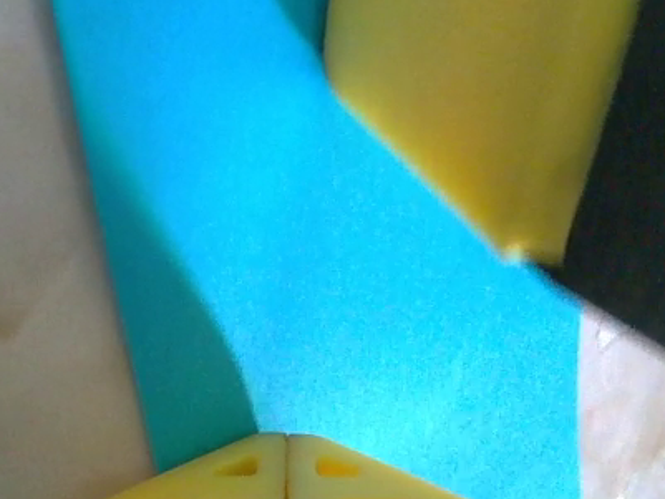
depth at the spot at pixel (35, 2) (millimeters): 59
real distance the spot at pixel (315, 489) to the spot at pixel (35, 2) (millimeters): 60
the spot at pixel (354, 373) distance from viewpoint (millimeters): 100
the spot at pixel (445, 83) depth from viewpoint (millimeters): 65
farther object (the spot at pixel (347, 335) | the spot at pixel (155, 290)): spot at pixel (347, 335)
the spot at pixel (315, 489) observed depth (millimeters): 75
dist the spot at pixel (155, 290) to the spot at pixel (287, 206) (millimeters): 20
viewer distance to the spot at pixel (287, 206) (millimeters): 84
